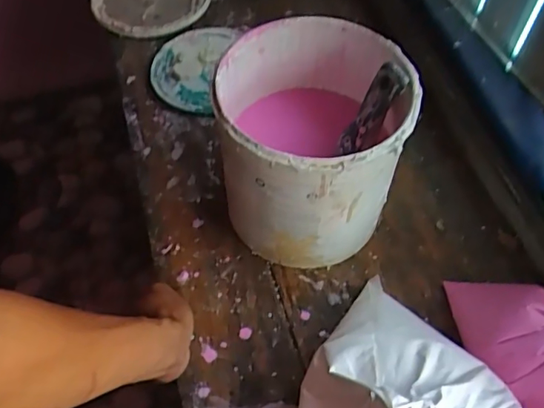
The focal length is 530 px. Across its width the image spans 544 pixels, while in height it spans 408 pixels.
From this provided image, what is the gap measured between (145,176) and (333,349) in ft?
1.063

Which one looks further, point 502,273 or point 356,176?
point 502,273

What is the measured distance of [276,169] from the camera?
431mm

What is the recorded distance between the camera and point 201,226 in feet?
1.978

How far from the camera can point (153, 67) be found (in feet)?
2.433

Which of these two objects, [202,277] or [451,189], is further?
[451,189]

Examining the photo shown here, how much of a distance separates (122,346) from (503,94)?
0.526 metres

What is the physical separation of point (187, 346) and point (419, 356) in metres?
0.214

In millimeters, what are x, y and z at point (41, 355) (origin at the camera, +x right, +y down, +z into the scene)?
(-136, 90, 314)

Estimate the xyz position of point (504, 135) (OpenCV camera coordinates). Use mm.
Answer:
(281, -83, 641)

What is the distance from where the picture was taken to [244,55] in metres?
0.514

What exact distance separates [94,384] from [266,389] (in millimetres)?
179

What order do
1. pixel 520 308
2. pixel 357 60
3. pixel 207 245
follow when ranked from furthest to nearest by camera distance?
pixel 207 245
pixel 357 60
pixel 520 308

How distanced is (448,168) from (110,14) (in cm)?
56.6

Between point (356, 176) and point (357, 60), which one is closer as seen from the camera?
point (356, 176)

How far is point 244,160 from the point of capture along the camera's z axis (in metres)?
0.453

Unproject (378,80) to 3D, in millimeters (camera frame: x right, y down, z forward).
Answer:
(95, -111, 476)

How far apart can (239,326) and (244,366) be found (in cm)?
4.2

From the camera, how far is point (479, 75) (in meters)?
0.672

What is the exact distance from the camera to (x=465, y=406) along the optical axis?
1.301 feet

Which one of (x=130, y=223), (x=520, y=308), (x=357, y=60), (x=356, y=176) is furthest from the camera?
(x=130, y=223)

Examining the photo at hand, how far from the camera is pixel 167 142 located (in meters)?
0.676

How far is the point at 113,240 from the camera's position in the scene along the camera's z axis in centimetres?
156.7
